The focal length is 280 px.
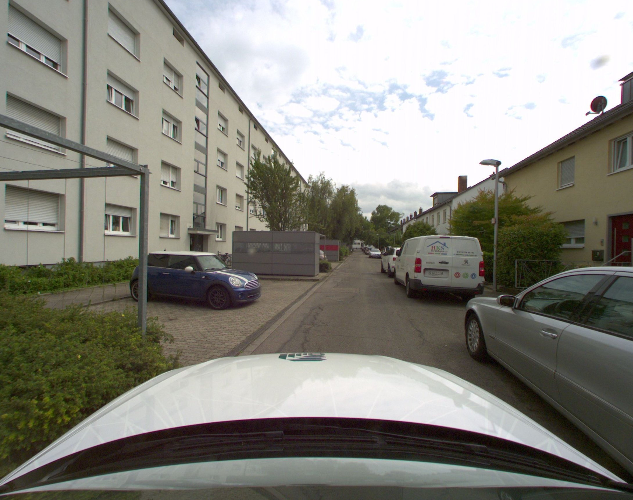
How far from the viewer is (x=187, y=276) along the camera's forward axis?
7.25 m

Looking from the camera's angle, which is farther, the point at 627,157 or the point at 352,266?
the point at 352,266

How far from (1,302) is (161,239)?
1284cm

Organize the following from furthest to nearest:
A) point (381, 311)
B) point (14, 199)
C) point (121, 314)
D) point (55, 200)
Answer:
point (55, 200) → point (14, 199) → point (381, 311) → point (121, 314)

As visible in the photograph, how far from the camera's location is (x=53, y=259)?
9315mm

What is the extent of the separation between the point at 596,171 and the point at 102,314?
51.3ft

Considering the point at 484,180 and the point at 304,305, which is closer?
the point at 304,305

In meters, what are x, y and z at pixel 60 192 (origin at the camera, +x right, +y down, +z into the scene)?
(-9.22, -2.04, 9.48)

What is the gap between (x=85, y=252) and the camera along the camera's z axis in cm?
1050

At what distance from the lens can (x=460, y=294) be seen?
28.6 ft

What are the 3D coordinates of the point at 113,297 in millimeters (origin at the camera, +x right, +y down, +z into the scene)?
(-5662, 1298, 7489)

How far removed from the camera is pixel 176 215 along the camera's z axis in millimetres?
16336

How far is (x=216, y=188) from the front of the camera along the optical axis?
21124 millimetres

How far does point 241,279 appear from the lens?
7285 millimetres

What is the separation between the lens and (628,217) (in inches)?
397

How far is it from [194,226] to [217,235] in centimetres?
368

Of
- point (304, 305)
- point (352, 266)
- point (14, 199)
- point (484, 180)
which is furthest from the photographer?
point (484, 180)

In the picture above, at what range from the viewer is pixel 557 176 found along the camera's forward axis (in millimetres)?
13391

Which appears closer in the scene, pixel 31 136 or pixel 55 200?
pixel 31 136

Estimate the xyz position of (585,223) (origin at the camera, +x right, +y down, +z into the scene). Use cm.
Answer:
(1044, -102, 1176)

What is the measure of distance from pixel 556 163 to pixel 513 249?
23.6 ft

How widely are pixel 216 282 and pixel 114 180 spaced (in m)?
8.68

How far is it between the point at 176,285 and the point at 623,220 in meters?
14.5
